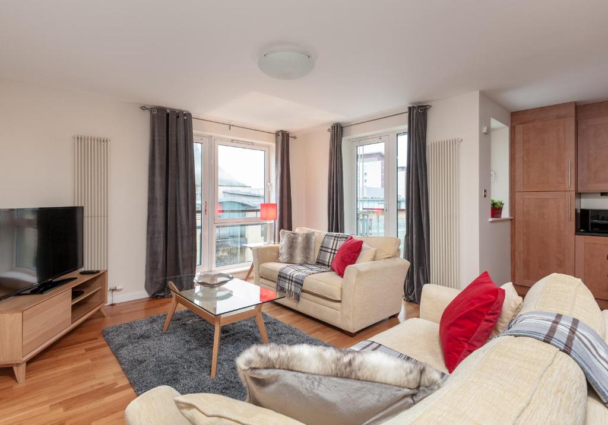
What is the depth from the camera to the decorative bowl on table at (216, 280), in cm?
297.9
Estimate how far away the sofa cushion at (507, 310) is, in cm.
140.4
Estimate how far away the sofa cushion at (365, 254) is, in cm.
321.7
